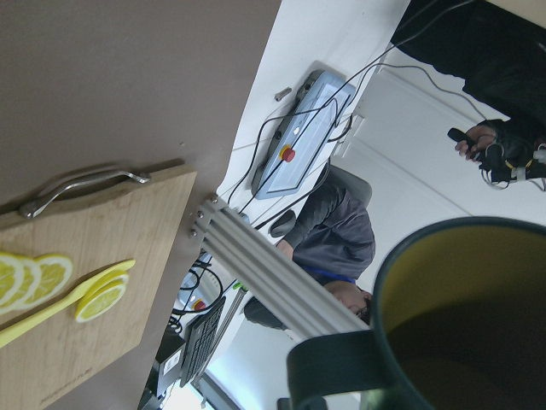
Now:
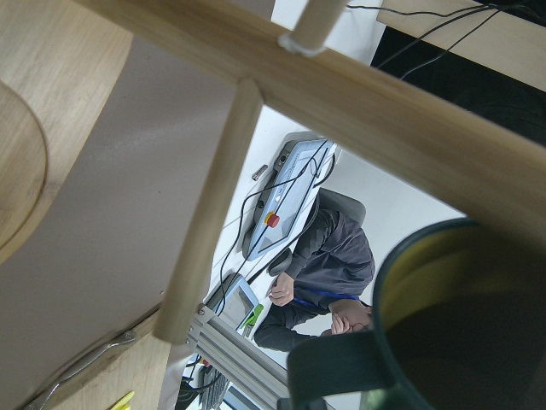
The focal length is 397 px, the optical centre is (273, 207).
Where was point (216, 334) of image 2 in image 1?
[230, 224]
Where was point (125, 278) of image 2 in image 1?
[153, 89]
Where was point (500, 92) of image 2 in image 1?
[526, 67]
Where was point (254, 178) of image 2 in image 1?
[277, 98]
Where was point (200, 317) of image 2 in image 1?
[213, 204]
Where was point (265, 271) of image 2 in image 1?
[268, 227]
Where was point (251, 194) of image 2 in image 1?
[270, 118]
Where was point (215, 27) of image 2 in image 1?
out of view
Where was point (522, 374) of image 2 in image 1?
out of view
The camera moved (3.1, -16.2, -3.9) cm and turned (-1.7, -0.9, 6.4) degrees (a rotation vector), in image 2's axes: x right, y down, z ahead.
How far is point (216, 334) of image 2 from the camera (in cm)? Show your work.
Same point in image 1: (230, 224)
Lens distortion: small
Without the rotation = (230, 224) rotated by (1.7, 0.9, -6.4) degrees = (238, 217)
Disparity in y = 217 - 334 = -117 px
Pixels from centre = 217 - 207 = 10 px
Depth = (focal length * move down - pixels from centre * move ahead) / disparity = (397 * (-16.2) - 10 * (-3.9)) / (-117) = (-6431.4 - (-39)) / (-117) = -6392.4 / (-117) = 54.6 cm
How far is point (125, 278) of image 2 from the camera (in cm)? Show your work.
Same point in image 1: (153, 89)
Lens distortion: small
Without the rotation = (153, 89) rotated by (1.7, 0.9, -6.4) degrees = (146, 91)
Disparity in y = 91 - 278 = -187 px
Pixels from centre = 91 - 207 = -116 px
Depth = (focal length * move down - pixels from centre * move ahead) / disparity = (397 * (-16.2) - (-116) * (-3.9)) / (-187) = (-6431.4 - 452.4) / (-187) = -6883.8 / (-187) = 36.8 cm
